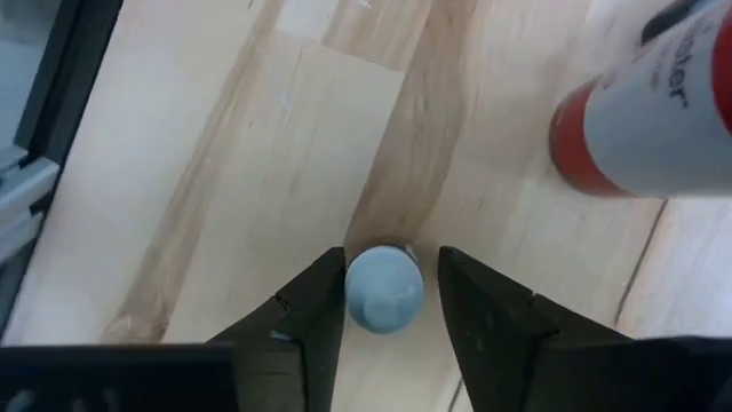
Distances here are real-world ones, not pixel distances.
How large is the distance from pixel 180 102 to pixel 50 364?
0.102 metres

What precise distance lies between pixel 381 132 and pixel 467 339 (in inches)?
2.45

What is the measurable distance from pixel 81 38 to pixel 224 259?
0.088 meters

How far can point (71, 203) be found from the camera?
4.83 inches

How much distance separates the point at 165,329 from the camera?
0.119m

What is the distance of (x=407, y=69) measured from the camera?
0.368 feet

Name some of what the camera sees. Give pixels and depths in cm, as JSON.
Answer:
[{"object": "red bottle", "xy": [646, 109], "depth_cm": 6.7}]

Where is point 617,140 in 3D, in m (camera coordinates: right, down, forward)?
(0.053, -0.013, 0.077)

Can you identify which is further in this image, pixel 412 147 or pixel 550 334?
pixel 412 147

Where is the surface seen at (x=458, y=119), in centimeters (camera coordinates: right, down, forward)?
(2.8, -2.5, 11.1)

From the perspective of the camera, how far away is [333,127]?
0.114m

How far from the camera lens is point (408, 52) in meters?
0.112

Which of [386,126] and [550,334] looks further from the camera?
[386,126]

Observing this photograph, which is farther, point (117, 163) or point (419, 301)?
point (117, 163)

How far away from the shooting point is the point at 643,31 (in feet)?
0.339

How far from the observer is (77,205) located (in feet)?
0.402

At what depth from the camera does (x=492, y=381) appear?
7.9 centimetres
